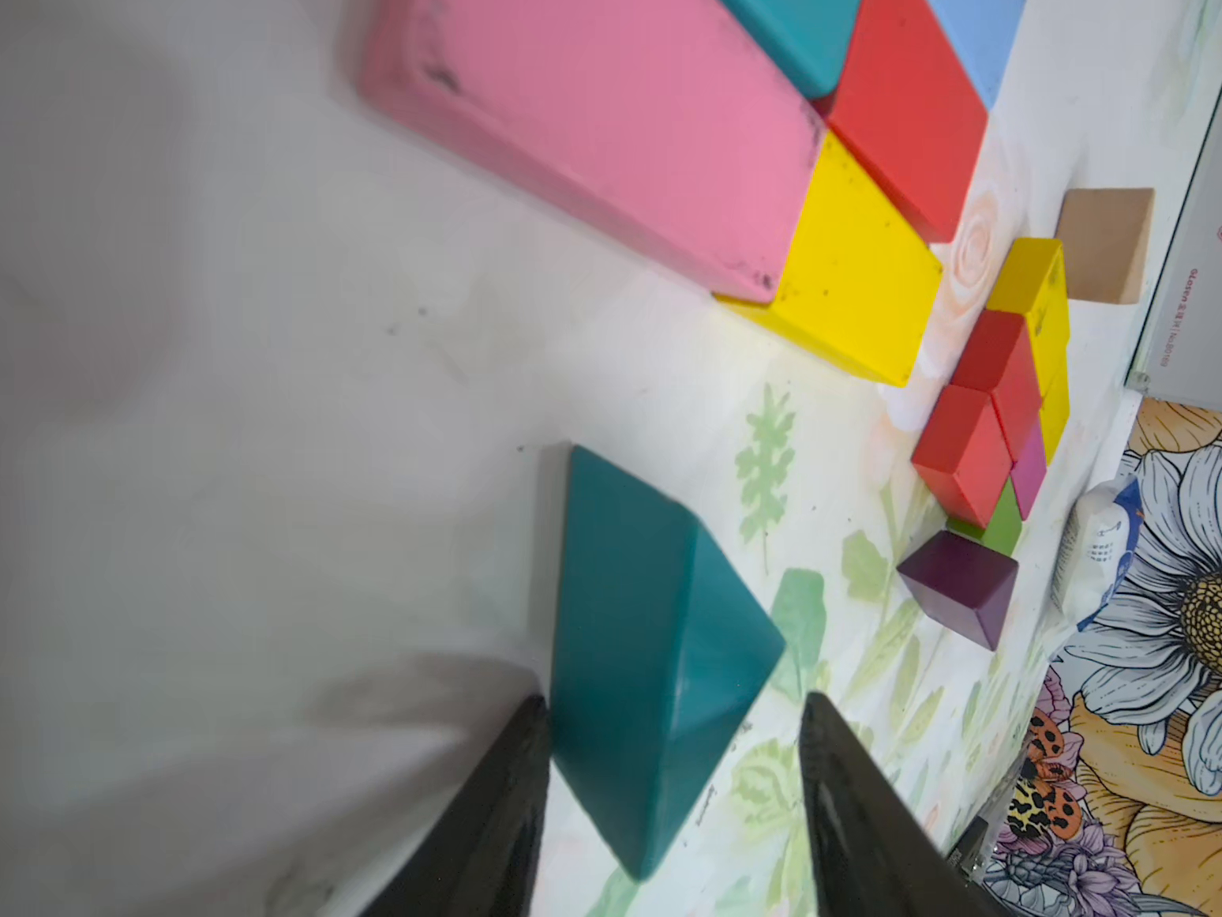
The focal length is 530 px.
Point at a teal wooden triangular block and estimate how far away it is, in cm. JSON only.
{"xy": [651, 651], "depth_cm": 7.6}
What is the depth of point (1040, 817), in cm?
67.7
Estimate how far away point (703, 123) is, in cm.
6.8
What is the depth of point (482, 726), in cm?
8.6
